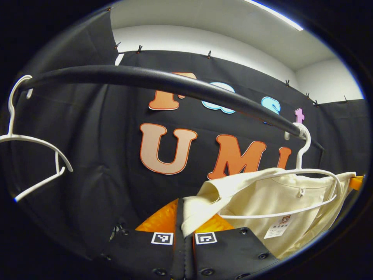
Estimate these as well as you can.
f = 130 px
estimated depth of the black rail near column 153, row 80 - 8 cm
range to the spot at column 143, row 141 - 70 cm
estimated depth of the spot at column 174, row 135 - 70 cm
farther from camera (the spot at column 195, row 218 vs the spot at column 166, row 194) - The spot at column 166, row 194
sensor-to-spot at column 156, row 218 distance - 9 cm
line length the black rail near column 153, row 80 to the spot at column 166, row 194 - 80 cm
